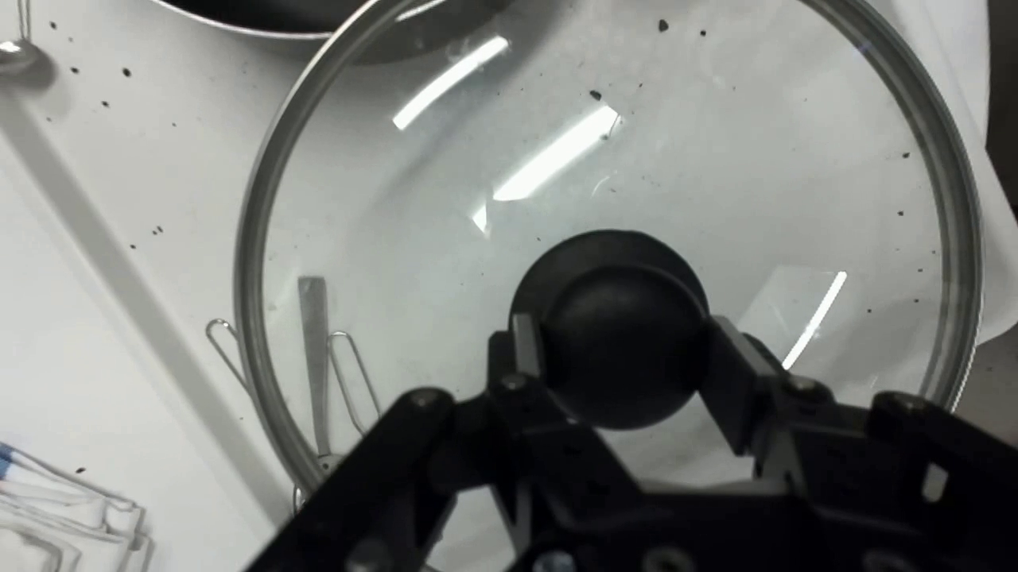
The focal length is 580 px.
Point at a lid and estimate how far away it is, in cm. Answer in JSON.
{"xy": [729, 128], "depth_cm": 32.7}
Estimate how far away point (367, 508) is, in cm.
8.9
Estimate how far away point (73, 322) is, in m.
0.36
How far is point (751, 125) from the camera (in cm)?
32.6
